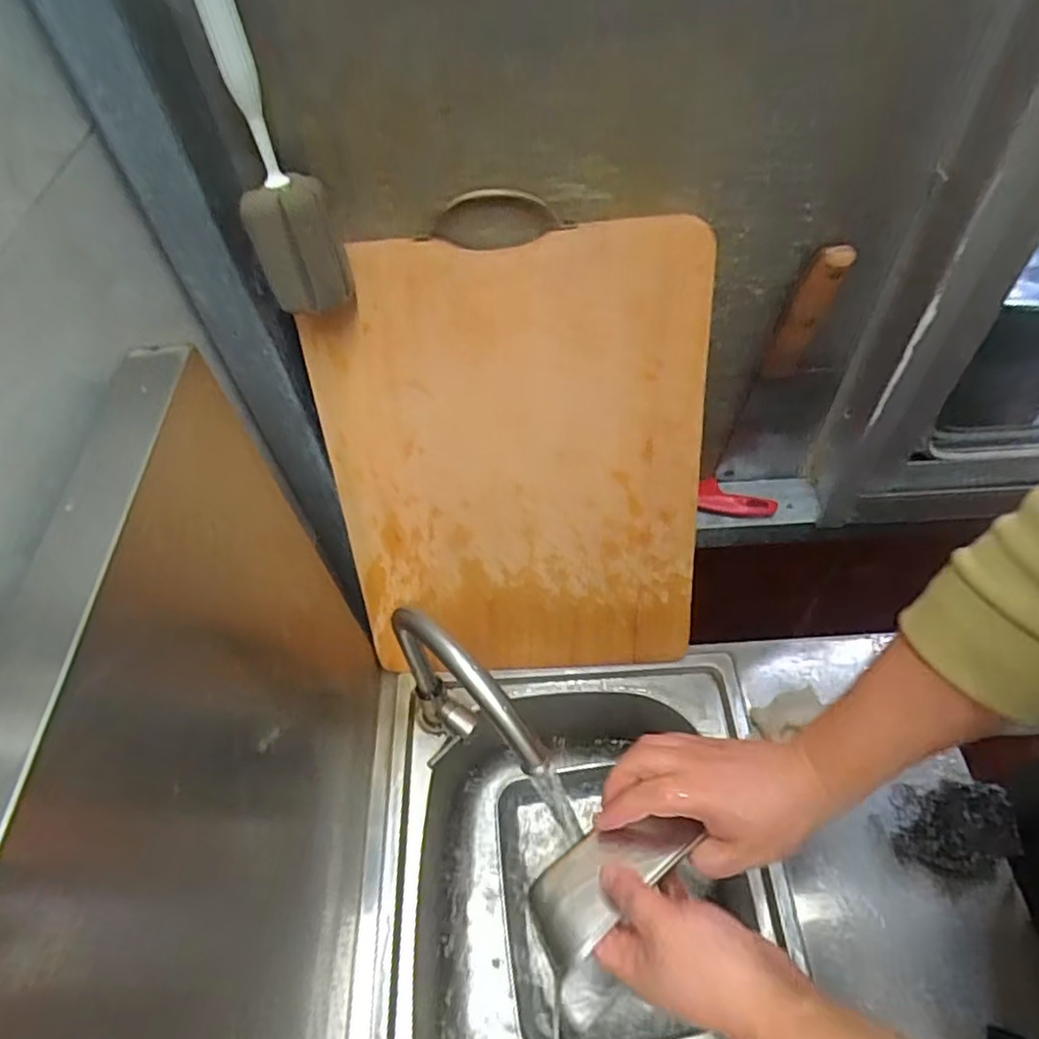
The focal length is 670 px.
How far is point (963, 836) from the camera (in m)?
0.533
